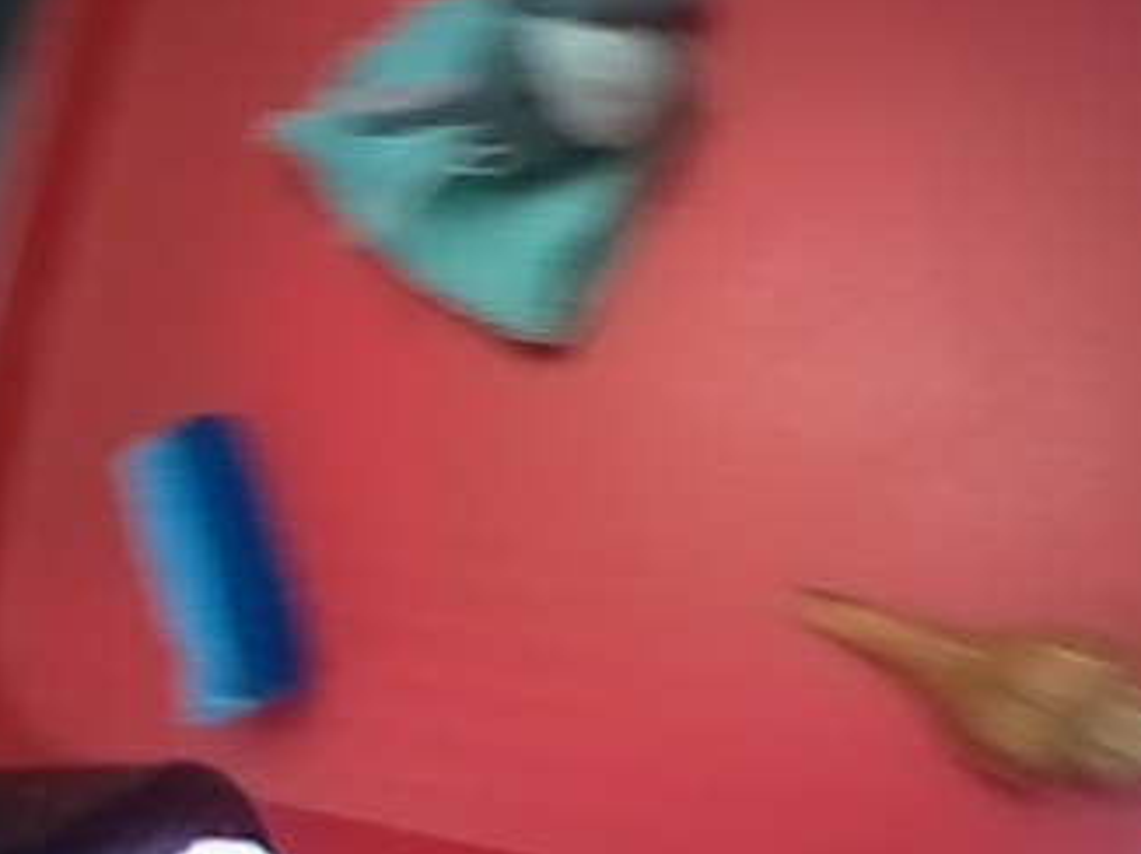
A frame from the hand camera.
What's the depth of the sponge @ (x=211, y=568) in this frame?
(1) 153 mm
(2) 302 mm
2
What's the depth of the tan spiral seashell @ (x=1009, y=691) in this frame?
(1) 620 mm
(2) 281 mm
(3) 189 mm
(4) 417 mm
2
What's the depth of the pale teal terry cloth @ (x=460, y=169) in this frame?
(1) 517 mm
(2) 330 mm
2
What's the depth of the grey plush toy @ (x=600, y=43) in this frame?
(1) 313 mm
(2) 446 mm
1
